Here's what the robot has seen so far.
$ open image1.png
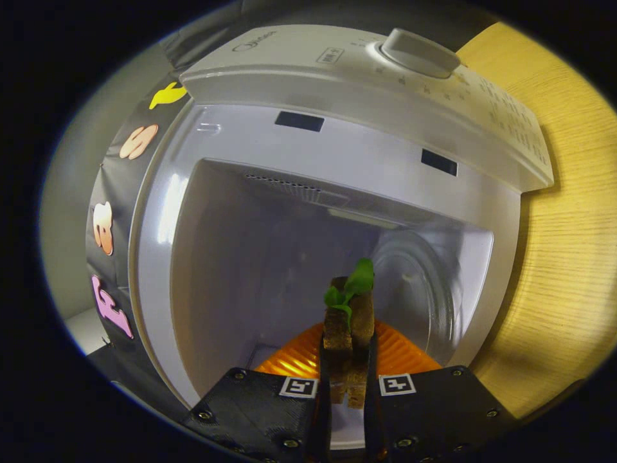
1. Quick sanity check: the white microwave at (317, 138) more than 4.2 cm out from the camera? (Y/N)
Y
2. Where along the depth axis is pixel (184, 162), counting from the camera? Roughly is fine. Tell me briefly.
Pixel (184, 162) sits about 9 cm away.
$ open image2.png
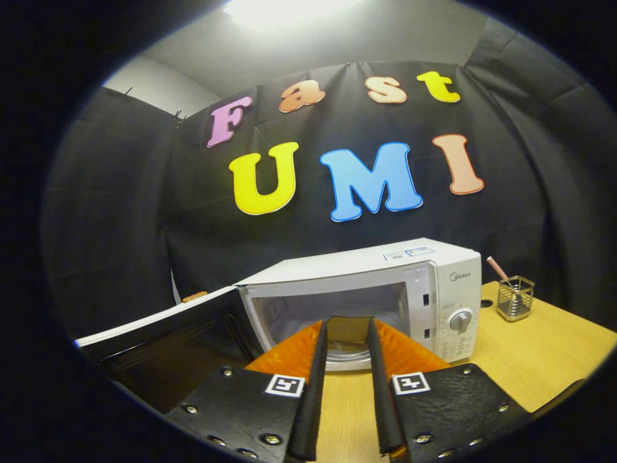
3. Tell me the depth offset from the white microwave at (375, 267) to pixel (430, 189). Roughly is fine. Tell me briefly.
Around 35 cm deeper.
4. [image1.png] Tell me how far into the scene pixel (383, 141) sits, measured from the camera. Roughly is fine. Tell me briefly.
I'd say 9 cm.
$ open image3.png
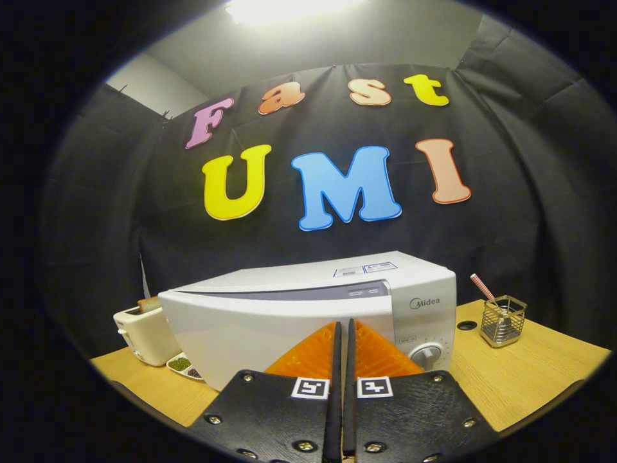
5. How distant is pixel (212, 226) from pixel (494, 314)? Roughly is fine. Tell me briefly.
About 92 cm.
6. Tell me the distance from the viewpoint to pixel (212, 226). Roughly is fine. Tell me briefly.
Approximately 76 cm.
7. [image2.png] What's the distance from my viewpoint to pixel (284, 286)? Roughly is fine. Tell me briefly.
Approximately 31 cm.
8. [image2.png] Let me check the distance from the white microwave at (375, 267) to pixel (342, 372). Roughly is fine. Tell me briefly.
~27 cm
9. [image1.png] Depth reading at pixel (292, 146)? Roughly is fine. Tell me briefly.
The depth is 9 cm.
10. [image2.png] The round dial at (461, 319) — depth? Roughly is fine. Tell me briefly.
The round dial at (461, 319) sits about 22 cm away.
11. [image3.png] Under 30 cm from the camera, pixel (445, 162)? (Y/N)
N
